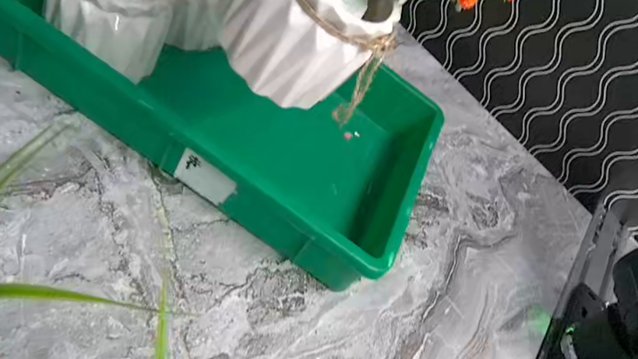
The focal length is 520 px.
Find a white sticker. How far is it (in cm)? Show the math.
Location: (197, 171)
Endpoints: (179, 160), (229, 196)
Size in pixels = sqrt((229 - 179)^2 + (196 - 160)^2) = 62 px
Real size: about 4.6 cm
Distance = focal length * real size / size in pixels = 520 * 4.6 / 62 = 38.6 cm
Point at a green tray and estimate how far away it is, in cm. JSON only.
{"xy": [322, 195], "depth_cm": 49.4}
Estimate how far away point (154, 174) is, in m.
0.411
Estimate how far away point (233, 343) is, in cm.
36.3
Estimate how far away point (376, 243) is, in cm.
42.6
